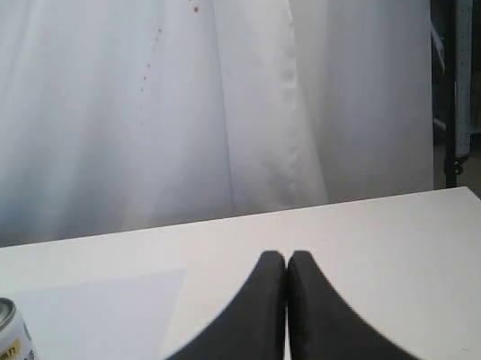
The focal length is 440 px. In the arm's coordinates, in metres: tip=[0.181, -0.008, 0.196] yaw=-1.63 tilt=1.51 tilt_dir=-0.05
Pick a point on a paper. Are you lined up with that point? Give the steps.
Paper: pixel (97, 331)
Spot straight below the gripper: below the image
Offset right in the image ≈ -0.227 m
Offset up in the image ≈ 0.285 m
Image right, in the arm's axes = (cos(yaw), sin(yaw)) = (cos(-1.63), sin(-1.63)) = (-0.059, -0.998)
Image up, in the arm's axes = (-sin(yaw), cos(yaw)) = (0.998, -0.059)
Move = offset right × image right + offset up × image up = -0.227 × (-0.059, -0.998) + 0.285 × (0.998, -0.059) = (0.298, 0.210) m
New position = tip + move = (0.181, -0.008) + (0.298, 0.210) = (0.479, 0.202) m
Distance to move = √(0.298² + 0.210²) = 0.365 m
Lined up (within 0.02 m)? 0.365 ≥ 0.02, so no
